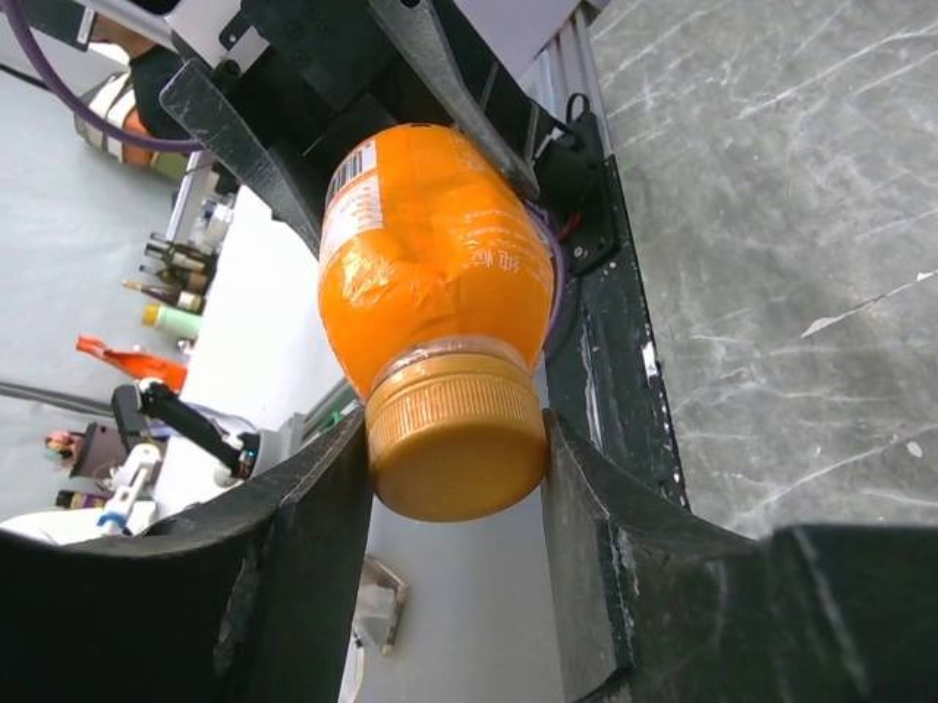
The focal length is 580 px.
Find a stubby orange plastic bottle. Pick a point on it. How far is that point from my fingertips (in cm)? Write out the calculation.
Where the fingertips would meet: pixel (459, 420), depth ≈ 14.9 cm
Stubby orange plastic bottle: pixel (437, 271), depth ≈ 13.7 cm
Ahead = object depth - fingertip depth = 13.7 - 14.9 = -1.2 cm
Right of the fingertips ≈ -0.5 cm
Down from the fingertips ≈ -3.7 cm
Distance = √(ahead² + right² + down²) = √((-1.2)² + (-0.5)² + (-3.7)²) = 3.9 cm
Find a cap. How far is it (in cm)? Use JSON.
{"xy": [458, 438], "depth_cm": 11.7}
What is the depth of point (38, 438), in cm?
310.3
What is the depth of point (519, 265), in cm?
14.5
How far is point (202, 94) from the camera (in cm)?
21.1
